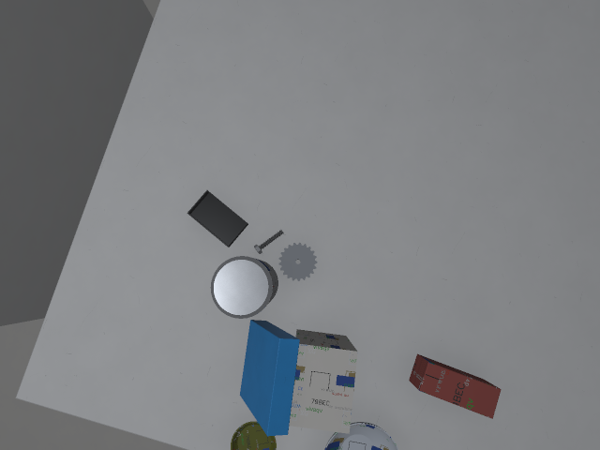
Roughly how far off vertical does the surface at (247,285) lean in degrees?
90
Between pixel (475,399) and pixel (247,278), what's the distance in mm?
320
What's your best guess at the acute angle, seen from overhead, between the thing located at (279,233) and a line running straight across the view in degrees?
37
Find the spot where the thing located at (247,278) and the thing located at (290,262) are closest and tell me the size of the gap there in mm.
8
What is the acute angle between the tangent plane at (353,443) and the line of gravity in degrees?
90
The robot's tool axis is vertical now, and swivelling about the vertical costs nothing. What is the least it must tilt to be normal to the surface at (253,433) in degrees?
0
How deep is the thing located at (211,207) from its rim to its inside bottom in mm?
10
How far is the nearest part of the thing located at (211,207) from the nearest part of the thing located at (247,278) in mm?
29
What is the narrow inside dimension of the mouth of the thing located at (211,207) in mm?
40
